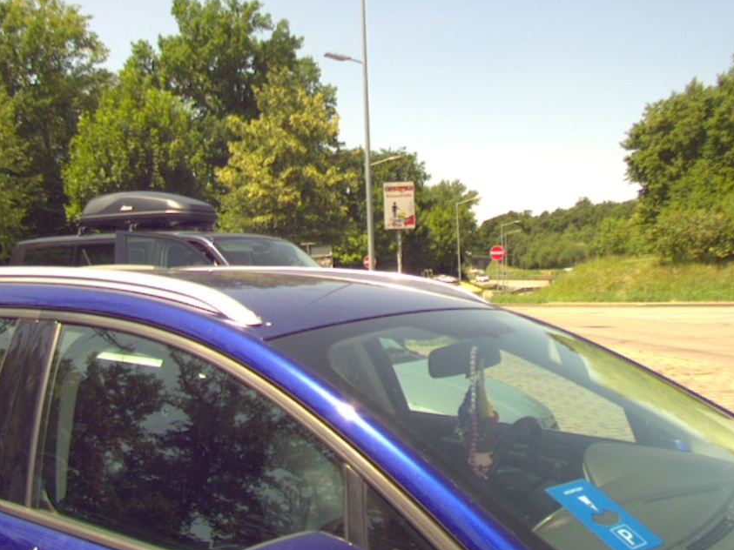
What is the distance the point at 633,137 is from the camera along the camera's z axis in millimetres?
52256

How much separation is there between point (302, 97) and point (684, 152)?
3013 cm

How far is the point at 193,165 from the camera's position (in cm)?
3511

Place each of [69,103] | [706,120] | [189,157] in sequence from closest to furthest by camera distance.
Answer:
[189,157]
[69,103]
[706,120]

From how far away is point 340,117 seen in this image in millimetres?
24504

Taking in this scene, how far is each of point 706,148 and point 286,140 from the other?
103ft

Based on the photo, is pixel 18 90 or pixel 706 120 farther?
pixel 706 120

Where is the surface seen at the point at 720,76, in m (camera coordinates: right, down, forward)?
(19.59, -10.94, 52.67)

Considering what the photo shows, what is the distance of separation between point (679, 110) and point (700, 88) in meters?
2.81

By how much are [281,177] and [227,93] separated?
162 feet

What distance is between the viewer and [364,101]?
1076 inches

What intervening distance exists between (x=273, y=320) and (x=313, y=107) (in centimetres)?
2248

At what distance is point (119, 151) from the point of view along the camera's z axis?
109 ft

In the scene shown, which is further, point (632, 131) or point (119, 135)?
point (632, 131)

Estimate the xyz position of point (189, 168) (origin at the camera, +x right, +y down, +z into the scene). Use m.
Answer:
(-7.39, -4.28, 35.09)

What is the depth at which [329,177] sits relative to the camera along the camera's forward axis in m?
23.7

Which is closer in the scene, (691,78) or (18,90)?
(18,90)

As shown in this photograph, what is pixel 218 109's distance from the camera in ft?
228

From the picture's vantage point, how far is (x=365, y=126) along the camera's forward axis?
27245mm

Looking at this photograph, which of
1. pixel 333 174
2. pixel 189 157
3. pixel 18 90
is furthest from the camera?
pixel 18 90

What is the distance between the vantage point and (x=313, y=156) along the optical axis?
24524mm

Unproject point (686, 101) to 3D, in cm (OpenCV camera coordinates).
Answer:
(1722, -932, 5092)

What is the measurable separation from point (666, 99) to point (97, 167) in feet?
112
